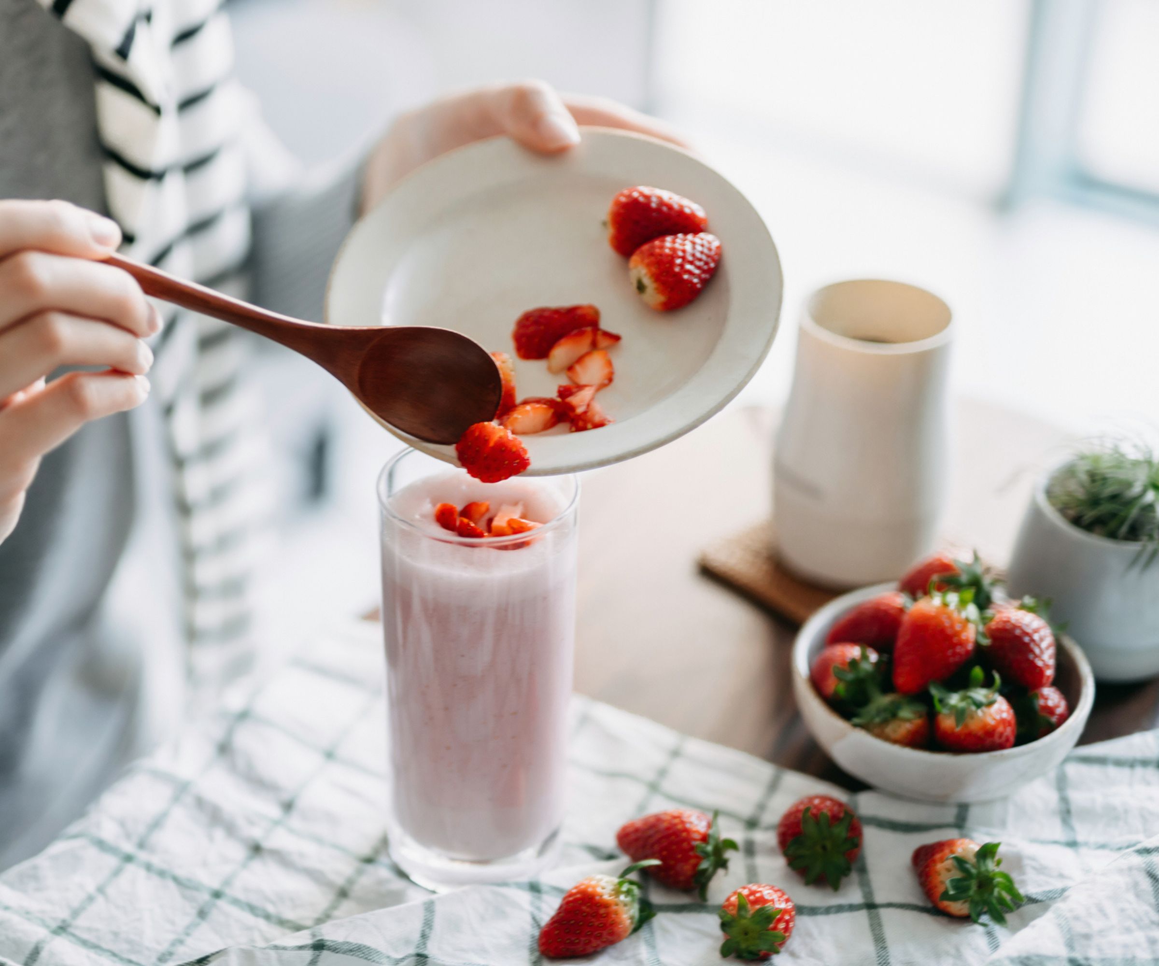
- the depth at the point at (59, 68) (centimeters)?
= 73.4
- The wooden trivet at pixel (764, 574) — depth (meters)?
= 0.786
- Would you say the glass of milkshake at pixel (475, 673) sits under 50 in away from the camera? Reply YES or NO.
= YES
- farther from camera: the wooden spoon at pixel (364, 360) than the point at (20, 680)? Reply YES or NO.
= NO
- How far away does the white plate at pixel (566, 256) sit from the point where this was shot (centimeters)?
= 67.1
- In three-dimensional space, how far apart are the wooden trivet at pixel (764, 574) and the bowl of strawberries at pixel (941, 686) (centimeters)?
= 15.3
